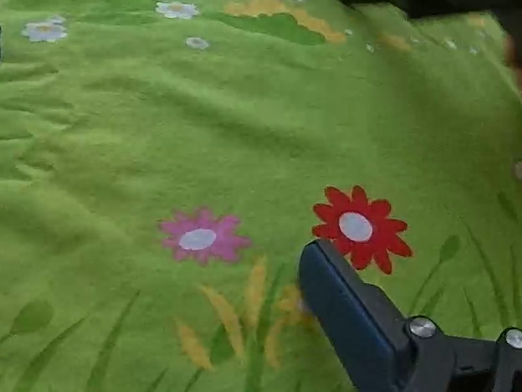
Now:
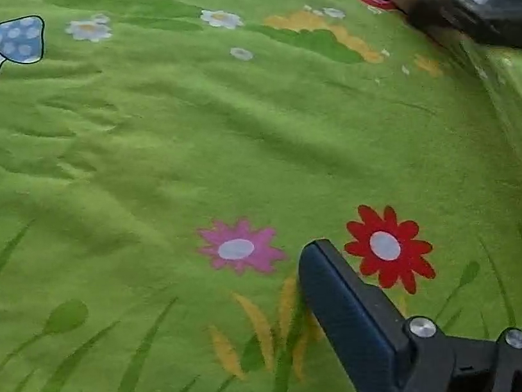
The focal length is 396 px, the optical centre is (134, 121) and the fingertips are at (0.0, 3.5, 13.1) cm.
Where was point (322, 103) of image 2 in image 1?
[283, 86]
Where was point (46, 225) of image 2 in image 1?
[8, 226]
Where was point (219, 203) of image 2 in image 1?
[179, 193]
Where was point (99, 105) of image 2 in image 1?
[56, 105]
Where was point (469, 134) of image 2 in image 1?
[440, 107]
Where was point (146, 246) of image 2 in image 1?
[106, 241]
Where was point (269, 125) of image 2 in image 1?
[228, 111]
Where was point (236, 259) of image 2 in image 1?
[199, 249]
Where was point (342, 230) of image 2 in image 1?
[309, 213]
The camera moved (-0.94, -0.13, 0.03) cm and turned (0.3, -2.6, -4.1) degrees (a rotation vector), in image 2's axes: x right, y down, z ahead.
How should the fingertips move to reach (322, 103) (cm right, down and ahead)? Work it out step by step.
Match in image 1: (283, 86)
Lens distortion: too large to triangulate
Estimated depth ≈ 15.7 cm
Right of the camera ≈ 8.1 cm
Down from the camera ≈ -0.8 cm
From the fingertips = (right, down, depth) − fingertips = (8.1, -0.8, 15.7) − (0.0, 3.5, 13.1) = (8.1, -4.3, 2.6) cm
Between the fingers? no
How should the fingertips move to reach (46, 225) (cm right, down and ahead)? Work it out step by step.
Match in image 1: (8, 226)
Lens distortion: too large to triangulate
Estimated depth ≈ 12.1 cm
Right of the camera ≈ -2.8 cm
Down from the camera ≈ 3.3 cm
From the fingertips = (right, down, depth) − fingertips = (-2.8, 3.3, 12.1) − (0.0, 3.5, 13.1) = (-2.8, -0.2, -1.0) cm
Between the fingers? maybe
